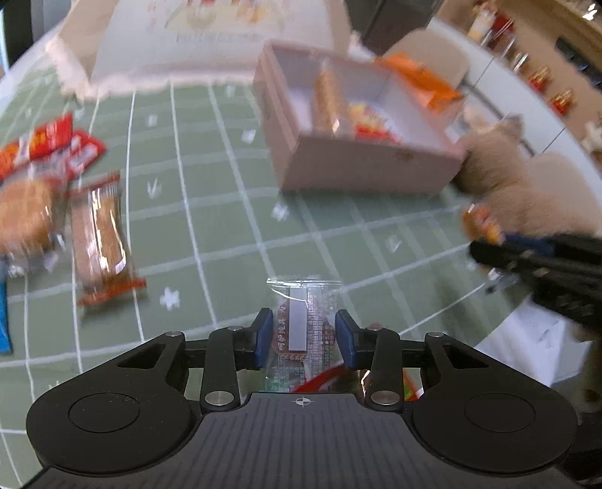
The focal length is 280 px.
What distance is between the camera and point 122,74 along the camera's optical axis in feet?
0.860

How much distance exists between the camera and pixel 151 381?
0.062 metres

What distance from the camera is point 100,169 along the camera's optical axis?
0.203m

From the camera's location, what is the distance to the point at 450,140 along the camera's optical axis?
0.913 ft

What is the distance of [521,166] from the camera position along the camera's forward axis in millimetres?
272

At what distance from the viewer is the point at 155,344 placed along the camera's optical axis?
81 millimetres

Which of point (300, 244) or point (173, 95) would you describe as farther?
point (173, 95)

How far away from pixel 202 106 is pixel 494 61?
1209mm

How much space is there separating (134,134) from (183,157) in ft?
0.228

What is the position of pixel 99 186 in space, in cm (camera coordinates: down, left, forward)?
(-4.8, 15.8, 17.5)

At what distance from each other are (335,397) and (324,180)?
0.688 feet

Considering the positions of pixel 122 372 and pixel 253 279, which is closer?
pixel 122 372

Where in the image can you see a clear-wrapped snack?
[303, 324]

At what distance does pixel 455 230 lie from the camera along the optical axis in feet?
0.976

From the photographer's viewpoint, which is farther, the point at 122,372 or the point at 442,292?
the point at 442,292

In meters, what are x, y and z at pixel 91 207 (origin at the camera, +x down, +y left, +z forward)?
(-0.030, 0.155, 0.164)

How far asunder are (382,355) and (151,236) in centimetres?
18.1

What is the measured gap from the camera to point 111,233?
16.2 cm
